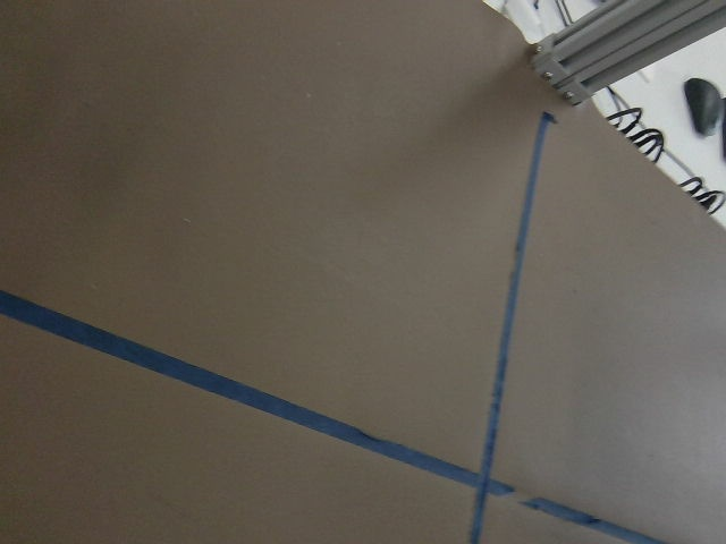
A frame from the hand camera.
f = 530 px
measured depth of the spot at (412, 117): 41 cm
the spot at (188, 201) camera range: 30 cm
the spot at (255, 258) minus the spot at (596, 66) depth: -16 cm
